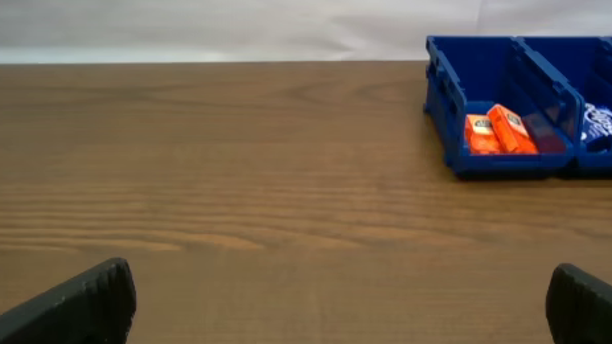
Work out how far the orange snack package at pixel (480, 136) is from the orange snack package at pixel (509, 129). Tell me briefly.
I get 1.1 inches.
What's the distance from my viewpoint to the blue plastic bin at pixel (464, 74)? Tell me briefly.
Roughly 19.1 inches from the viewpoint.
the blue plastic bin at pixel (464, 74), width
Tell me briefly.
Maybe 5.9 inches.
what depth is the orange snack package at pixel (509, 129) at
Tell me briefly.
Roughly 15.6 inches from the viewpoint.
